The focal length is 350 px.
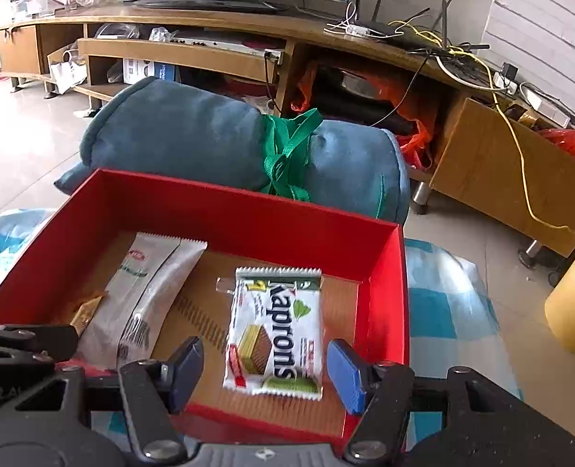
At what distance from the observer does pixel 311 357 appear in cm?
19.3

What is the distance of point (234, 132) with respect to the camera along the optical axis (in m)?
0.360

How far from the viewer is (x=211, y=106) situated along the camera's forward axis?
38.5cm

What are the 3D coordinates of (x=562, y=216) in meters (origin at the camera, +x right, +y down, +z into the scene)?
(0.629, -0.054, 0.620)

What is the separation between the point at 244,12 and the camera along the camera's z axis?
81.8 centimetres

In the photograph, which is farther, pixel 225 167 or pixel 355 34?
pixel 355 34

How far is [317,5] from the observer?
955 mm

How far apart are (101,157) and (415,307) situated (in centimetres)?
32.3

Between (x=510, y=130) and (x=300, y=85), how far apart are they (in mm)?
475

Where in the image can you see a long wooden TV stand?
[214,26]

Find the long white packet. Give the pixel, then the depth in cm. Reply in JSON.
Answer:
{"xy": [149, 294], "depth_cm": 24.3}

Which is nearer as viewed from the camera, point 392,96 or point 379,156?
point 379,156

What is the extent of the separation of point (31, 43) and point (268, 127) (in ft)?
4.362

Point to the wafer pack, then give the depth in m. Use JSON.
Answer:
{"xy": [275, 337], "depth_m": 0.199}

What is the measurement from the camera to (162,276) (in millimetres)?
258

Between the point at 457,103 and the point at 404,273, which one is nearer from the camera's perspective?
the point at 404,273

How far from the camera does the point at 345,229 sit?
28.6 cm

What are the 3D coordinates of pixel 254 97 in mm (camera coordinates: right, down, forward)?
(-88, -378, 920)

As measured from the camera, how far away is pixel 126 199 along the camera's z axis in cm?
30.2

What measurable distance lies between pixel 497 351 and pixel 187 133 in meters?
0.363
